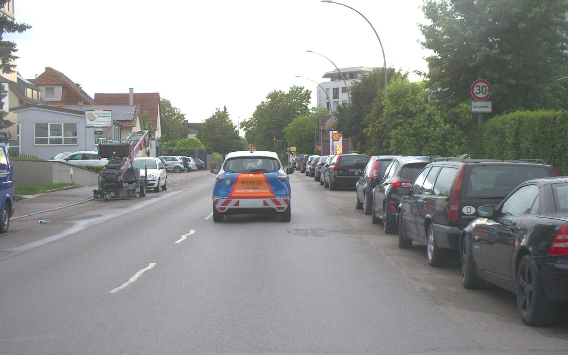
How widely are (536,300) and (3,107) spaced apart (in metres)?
23.1

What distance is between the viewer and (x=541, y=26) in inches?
1101

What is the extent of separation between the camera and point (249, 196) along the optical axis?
2109 cm

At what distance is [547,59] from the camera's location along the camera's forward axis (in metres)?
29.0

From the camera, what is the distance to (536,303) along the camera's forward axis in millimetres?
8865

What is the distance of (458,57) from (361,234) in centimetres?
1194

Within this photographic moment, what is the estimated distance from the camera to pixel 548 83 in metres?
27.9

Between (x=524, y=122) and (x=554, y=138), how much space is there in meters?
2.70

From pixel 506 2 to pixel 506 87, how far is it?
7.49 feet

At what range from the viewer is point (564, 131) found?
20.2 metres

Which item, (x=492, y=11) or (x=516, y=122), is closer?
(x=516, y=122)

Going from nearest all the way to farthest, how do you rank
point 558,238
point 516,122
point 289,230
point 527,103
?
point 558,238, point 289,230, point 516,122, point 527,103

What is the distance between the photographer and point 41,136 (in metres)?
77.0

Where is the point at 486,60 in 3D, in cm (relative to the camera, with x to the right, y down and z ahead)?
(559, -308, 2775)

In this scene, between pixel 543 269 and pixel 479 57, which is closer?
pixel 543 269

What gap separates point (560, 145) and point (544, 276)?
40.7 ft

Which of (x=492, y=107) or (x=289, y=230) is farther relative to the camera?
(x=492, y=107)

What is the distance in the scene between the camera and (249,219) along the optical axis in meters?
21.5

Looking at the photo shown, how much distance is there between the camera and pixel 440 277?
39.2ft

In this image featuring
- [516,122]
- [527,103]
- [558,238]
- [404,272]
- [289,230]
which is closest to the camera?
[558,238]

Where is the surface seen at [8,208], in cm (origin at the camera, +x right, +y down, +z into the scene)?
(-553, 69, 2050)

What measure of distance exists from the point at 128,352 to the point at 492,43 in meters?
21.5

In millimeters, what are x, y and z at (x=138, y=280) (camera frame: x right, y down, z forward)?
(-1670, 1237, 11797)
